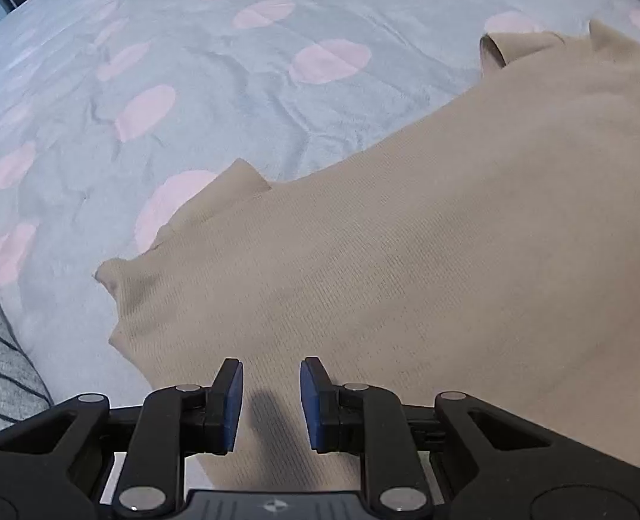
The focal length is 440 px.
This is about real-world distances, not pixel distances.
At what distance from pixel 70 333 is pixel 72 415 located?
20.8 cm

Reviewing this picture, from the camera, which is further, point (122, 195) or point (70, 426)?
point (122, 195)

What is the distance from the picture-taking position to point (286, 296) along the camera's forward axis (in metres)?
0.21

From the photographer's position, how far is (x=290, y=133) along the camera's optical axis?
0.31 meters

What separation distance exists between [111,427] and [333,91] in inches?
11.80

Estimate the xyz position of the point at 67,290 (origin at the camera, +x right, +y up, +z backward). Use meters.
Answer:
(-0.174, -0.021, -0.275)

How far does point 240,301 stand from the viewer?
21.3 centimetres

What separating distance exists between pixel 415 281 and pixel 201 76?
302 mm

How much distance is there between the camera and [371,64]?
1.102ft

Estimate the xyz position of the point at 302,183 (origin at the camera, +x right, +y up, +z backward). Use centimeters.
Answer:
(-0.9, 4.3, -25.1)

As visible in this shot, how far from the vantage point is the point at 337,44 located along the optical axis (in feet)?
1.19

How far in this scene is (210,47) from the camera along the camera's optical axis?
0.42m

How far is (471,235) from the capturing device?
0.20 m

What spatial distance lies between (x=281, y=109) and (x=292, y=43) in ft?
0.33

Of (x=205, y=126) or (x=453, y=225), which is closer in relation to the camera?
(x=453, y=225)

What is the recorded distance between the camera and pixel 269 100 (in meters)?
0.34

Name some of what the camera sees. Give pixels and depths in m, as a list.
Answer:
- beige knit garment (479, 246): 0.198 m

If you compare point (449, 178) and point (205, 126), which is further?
point (205, 126)
